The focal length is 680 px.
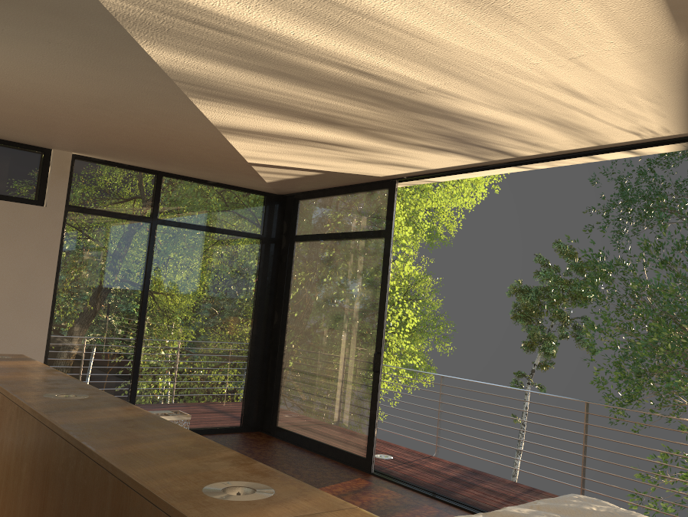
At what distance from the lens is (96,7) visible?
157 cm

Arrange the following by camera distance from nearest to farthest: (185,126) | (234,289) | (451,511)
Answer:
(185,126)
(451,511)
(234,289)

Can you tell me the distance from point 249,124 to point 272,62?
106 centimetres

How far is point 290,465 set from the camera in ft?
19.0

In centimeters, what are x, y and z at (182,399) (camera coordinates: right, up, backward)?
(-154, -135, -673)

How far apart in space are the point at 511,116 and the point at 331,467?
3.80 meters

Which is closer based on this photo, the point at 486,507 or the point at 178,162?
the point at 486,507

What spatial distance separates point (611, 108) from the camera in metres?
2.84

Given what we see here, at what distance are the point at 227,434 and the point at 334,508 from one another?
5.89 metres

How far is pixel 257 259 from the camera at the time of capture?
7.19 m

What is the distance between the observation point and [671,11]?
1600 mm

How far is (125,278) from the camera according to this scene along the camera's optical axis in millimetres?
6415

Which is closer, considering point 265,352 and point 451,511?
point 451,511

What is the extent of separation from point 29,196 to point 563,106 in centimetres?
476

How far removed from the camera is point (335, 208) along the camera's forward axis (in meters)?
6.54

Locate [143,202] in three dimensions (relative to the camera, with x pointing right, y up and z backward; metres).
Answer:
(-1.86, 0.52, -6.51)

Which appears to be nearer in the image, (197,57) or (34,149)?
(197,57)

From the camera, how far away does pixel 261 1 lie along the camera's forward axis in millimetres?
1529

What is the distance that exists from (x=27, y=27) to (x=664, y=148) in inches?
151

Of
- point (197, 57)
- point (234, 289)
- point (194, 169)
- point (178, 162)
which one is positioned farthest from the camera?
point (234, 289)

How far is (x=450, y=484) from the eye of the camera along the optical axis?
5453 millimetres

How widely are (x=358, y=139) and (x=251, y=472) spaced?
234 centimetres

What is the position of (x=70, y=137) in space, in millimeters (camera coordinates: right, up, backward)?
(-1831, 816, -4730)
